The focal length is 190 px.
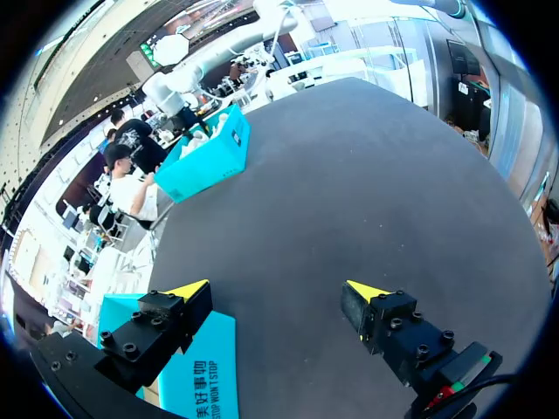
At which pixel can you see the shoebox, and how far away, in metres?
(210, 156), 0.491 metres

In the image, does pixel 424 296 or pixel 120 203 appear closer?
pixel 424 296

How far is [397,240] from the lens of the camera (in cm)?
24.0

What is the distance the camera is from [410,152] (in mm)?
325

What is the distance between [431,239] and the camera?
0.695 ft

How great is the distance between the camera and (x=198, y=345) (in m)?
0.18

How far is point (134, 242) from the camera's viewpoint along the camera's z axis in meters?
2.56

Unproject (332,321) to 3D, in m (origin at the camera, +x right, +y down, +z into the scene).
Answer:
(0.075, 0.148, 0.215)

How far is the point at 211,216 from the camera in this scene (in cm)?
47.2

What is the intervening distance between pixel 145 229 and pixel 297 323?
165.1 centimetres

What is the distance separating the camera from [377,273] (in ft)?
0.75

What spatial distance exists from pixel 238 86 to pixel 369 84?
486.0cm

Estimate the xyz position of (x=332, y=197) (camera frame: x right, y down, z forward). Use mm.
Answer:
(106, -31, 346)

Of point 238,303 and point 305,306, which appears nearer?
point 305,306

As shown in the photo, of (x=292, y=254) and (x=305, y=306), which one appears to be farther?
(x=292, y=254)

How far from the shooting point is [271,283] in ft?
0.95

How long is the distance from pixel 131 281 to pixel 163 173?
5.028 ft

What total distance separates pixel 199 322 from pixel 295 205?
308mm
